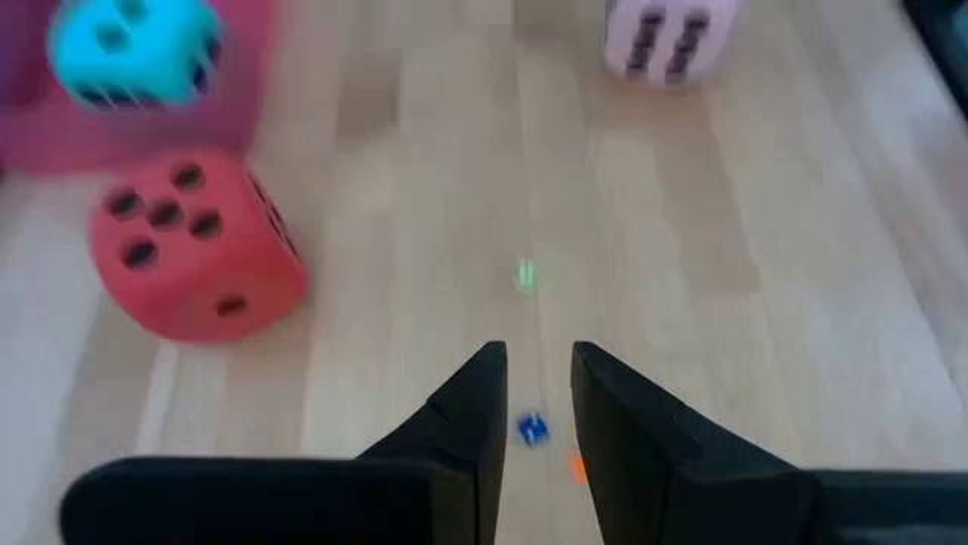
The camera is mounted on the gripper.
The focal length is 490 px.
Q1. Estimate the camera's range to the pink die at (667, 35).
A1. 329 mm

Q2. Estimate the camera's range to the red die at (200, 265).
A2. 238 mm

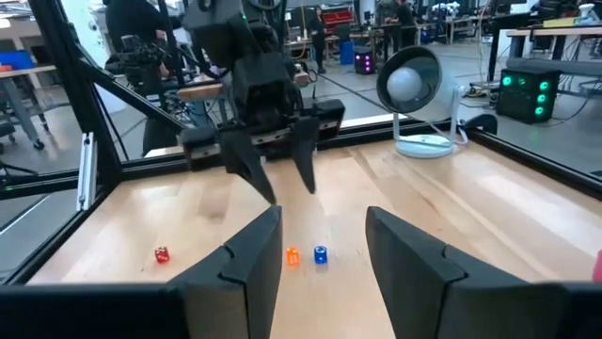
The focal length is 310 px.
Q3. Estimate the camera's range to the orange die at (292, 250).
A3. 345 mm

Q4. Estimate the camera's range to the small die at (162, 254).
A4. 367 mm

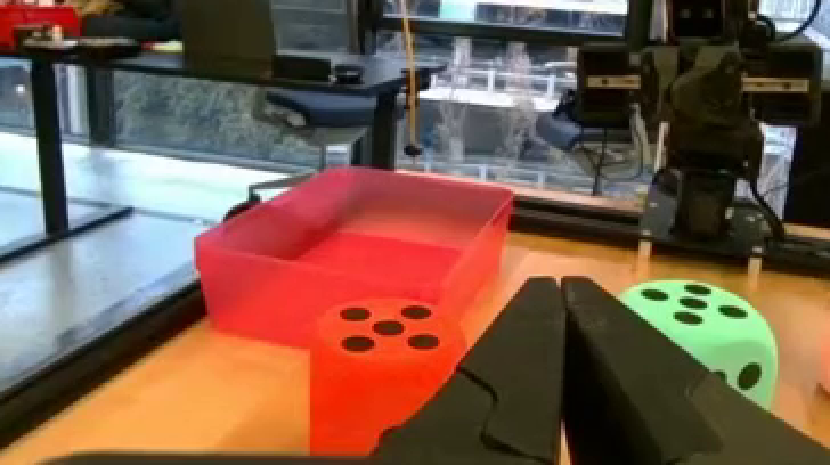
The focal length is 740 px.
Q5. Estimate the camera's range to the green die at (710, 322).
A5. 401 mm

